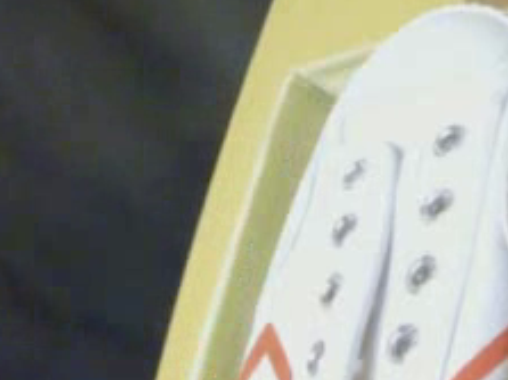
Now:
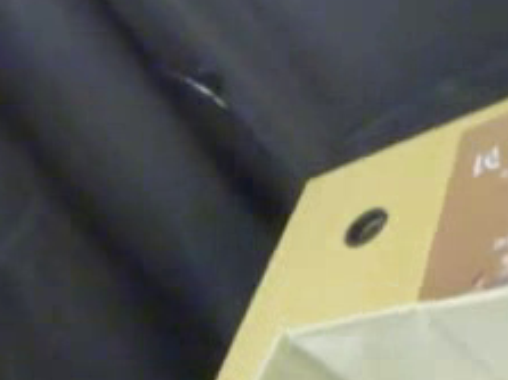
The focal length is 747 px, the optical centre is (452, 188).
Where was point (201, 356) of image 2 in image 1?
[211, 119]
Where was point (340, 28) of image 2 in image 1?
out of view
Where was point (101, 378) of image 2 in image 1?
[100, 160]
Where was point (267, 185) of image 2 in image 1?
out of view
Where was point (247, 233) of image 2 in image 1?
out of view
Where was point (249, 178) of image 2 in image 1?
out of view
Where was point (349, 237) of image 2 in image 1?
out of view
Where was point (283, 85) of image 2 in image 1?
out of view
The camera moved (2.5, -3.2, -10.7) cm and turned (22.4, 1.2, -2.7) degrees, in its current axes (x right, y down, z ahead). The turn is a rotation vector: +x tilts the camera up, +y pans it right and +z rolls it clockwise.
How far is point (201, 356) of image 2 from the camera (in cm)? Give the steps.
Match in image 1: (211, 119)
Lens distortion: too large to triangulate
Depth ≈ 91.1 cm
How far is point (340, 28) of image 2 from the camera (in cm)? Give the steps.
Match in image 1: out of view, so can't triangulate
Depth ≈ 96.3 cm
